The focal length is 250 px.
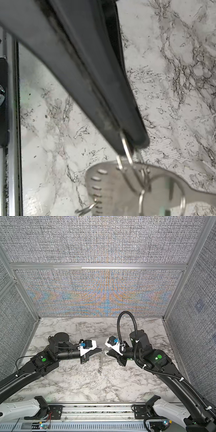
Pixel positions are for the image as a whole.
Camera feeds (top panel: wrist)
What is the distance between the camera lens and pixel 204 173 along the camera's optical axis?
39.3 centimetres

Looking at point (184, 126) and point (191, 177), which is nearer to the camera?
point (191, 177)

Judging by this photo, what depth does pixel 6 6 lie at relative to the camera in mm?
75

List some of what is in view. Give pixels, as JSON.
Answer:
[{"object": "thin wire ring", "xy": [128, 150]}, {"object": "larger ring", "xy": [141, 214]}]

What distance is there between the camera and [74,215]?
39.2 cm

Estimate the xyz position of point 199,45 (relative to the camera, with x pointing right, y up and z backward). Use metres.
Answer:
(0.218, 0.139, -0.561)

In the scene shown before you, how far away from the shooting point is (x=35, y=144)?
1.547ft

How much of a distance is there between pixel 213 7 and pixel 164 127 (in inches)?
15.25

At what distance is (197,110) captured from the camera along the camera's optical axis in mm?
463

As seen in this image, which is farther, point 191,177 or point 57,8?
point 191,177

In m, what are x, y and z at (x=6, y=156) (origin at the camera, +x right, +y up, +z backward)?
(-0.165, -0.079, -0.474)

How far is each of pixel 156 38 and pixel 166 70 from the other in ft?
0.33

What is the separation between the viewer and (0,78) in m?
0.55

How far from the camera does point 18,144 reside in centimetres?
49.0

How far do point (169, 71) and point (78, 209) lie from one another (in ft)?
1.02

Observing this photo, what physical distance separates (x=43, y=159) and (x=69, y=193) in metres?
0.08

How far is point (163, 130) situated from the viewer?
450 mm
